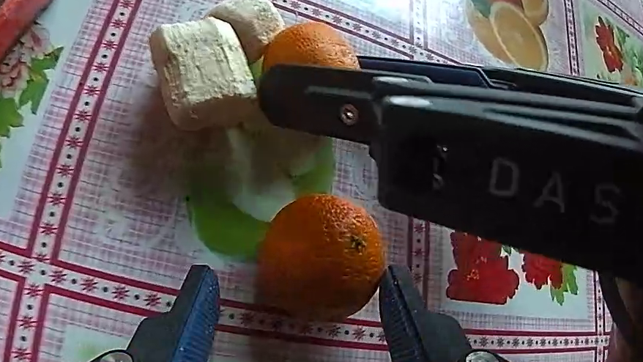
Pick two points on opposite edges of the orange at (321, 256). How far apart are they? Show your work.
Actual size ≈ 3.6 cm
Opposite edges: (299, 316), (344, 199)
Size in pixels = sqrt((344 - 299)^2 + (316 - 199)^2) = 125 px
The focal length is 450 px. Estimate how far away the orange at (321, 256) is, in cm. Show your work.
Distance from the camera = focal length * actual size / size in pixels = 450 * 3.6 / 125 = 13.0 cm
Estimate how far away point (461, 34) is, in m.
0.213
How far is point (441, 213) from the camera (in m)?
0.065
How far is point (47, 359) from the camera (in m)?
0.103
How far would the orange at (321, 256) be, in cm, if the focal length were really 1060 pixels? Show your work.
Distance from the camera = focal length * actual size / size in pixels = 1060 * 3.6 / 125 = 30.5 cm
